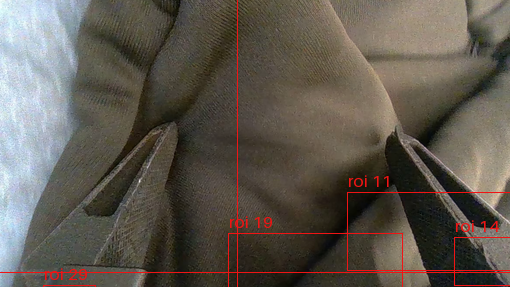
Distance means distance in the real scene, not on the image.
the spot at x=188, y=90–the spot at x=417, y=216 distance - 2.8 inches.
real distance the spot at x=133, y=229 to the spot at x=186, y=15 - 3.1 inches.
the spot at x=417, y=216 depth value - 2.8 inches.
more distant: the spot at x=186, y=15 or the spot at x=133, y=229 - The spot at x=186, y=15.
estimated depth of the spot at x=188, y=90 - 3.3 inches.
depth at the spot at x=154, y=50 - 4.2 inches.
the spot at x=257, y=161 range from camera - 3.5 inches.
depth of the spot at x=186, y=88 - 3.3 inches.
